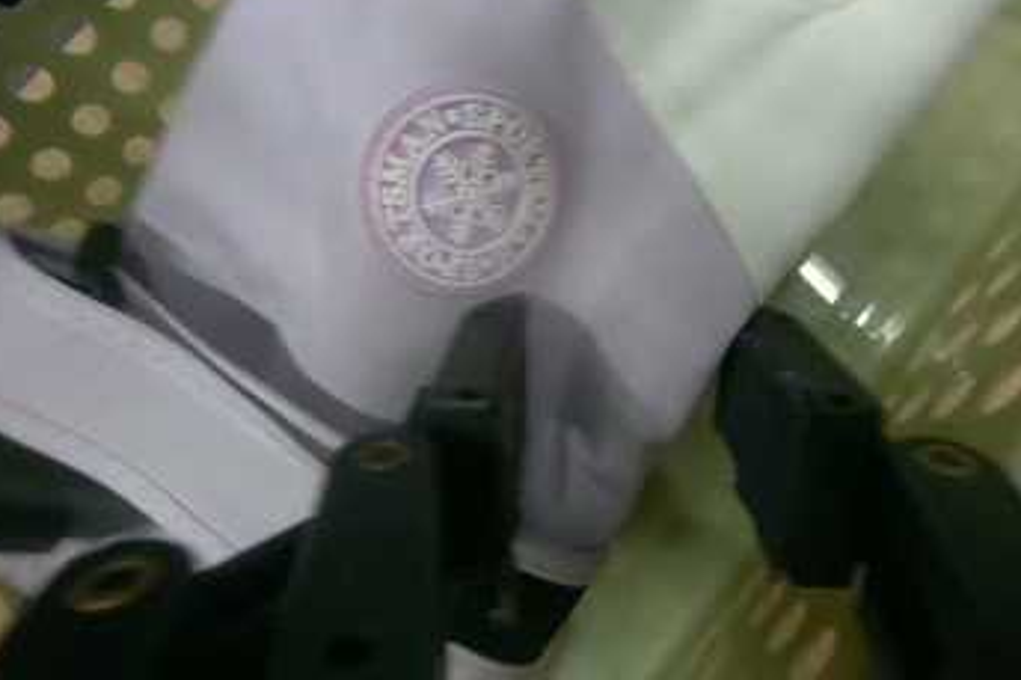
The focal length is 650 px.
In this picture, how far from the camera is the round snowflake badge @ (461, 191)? 9.0 centimetres
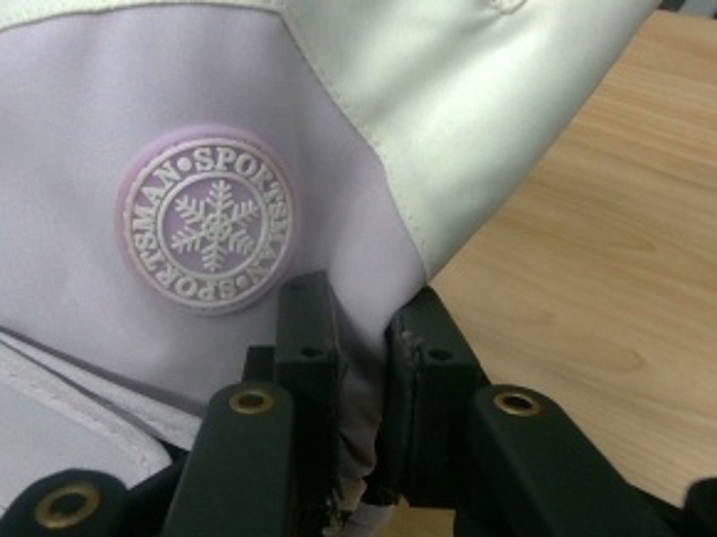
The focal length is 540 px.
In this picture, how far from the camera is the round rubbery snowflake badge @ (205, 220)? 9.0 centimetres
